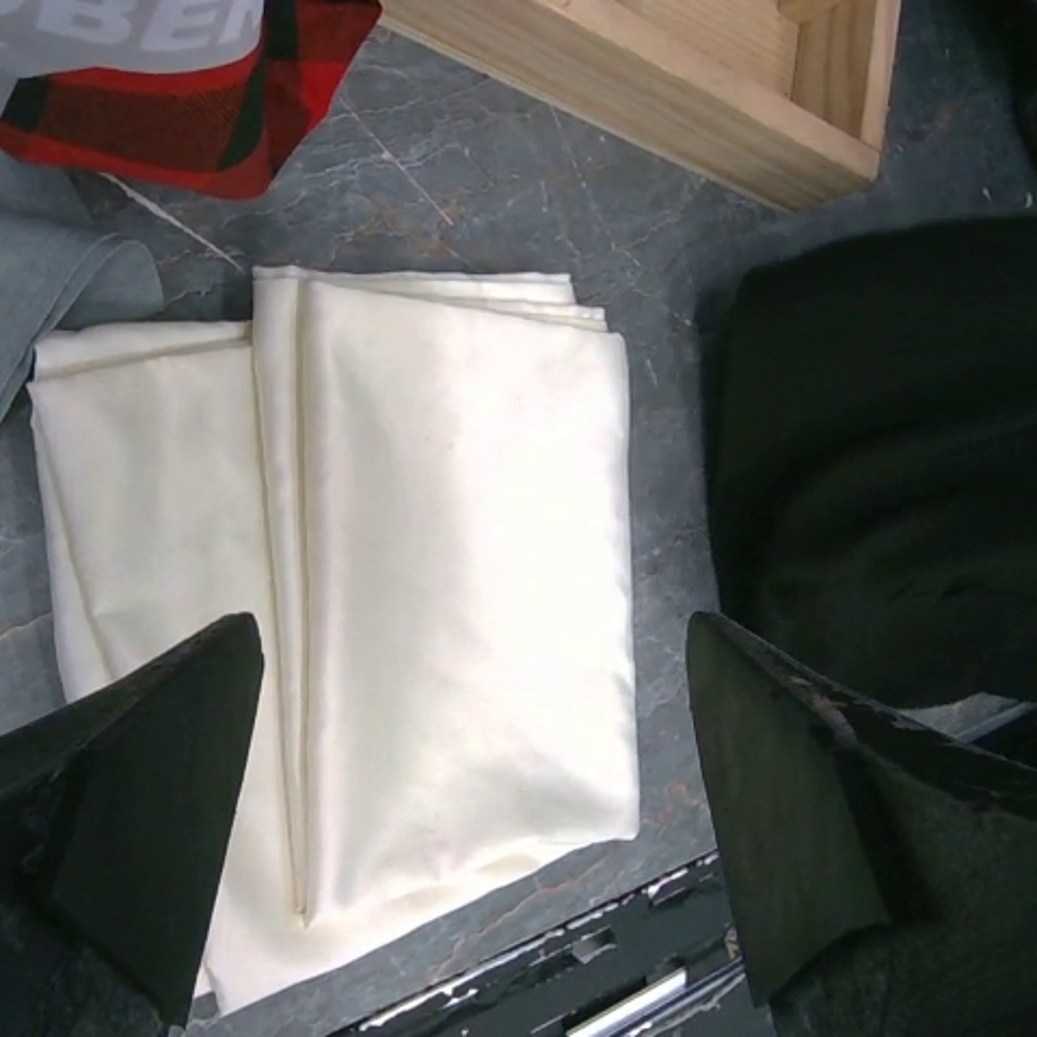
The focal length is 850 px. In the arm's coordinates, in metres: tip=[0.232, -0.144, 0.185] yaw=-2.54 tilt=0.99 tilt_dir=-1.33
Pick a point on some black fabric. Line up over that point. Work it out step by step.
Black fabric: at (932, 405)
Spot straight below the gripper: (251, 582)
Error right in the picture ~ 0.303 m
Error up in the picture ~ 0.076 m
Picture right, in the arm's axes = (cos(yaw), sin(yaw)) = (cos(-2.54), sin(-2.54)) = (-0.824, -0.566)
Picture up, in the arm's axes = (-sin(yaw), cos(yaw)) = (0.566, -0.824)
Move = error right * picture right + error up * picture up = 0.303 * (-0.824, -0.566) + 0.076 * (0.566, -0.824) = (-0.207, -0.234) m
New position = tip + move = (0.232, -0.144) + (-0.207, -0.234) = (0.025, -0.378) m
Length of the move = sqrt((-0.207)**2 + (-0.234)**2) = 0.312 m
Lined up already (within 0.02 m)? 0.312 >= 0.02, so no
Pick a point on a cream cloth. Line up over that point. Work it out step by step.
Cream cloth: at (389, 476)
Spot straight below the gripper: (251, 582)
Error right in the picture ~ 0.048 m
Error up in the picture ~ 0.038 m
Picture right, in the arm's axes = (cos(yaw), sin(yaw)) = (cos(-2.54), sin(-2.54)) = (-0.824, -0.566)
Picture up, in the arm's axes = (-sin(yaw), cos(yaw)) = (0.566, -0.824)
Move = error right * picture right + error up * picture up = 0.048 * (-0.824, -0.566) + 0.038 * (0.566, -0.824) = (-0.018, -0.058) m
New position = tip + move = (0.232, -0.144) + (-0.018, -0.058) = (0.214, -0.202) m
Length of the move = sqrt((-0.018)**2 + (-0.058)**2) = 0.061 m
Lined up already (within 0.02 m)? 0.061 >= 0.02, so no
